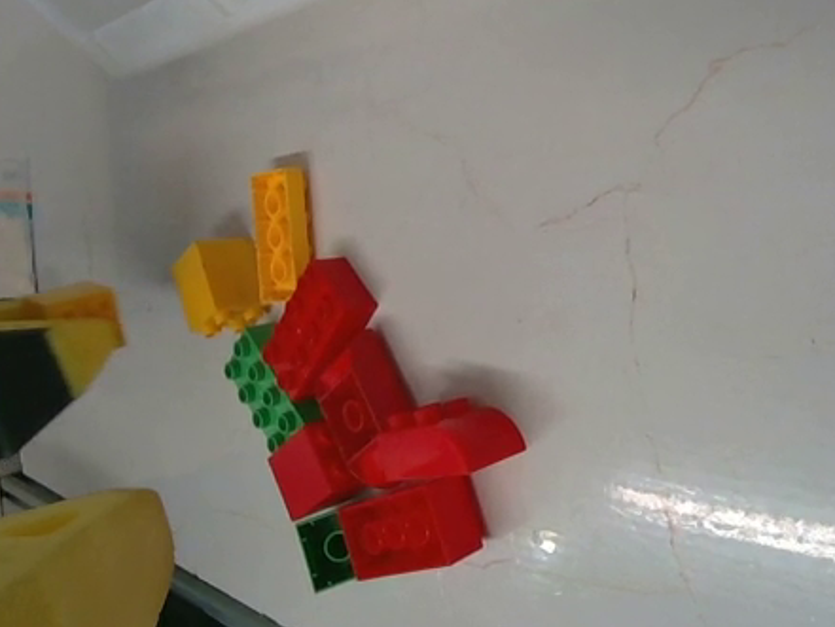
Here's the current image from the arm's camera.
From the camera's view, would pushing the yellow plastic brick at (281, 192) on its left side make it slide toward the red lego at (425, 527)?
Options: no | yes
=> yes
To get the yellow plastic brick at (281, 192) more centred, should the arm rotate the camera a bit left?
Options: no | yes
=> yes
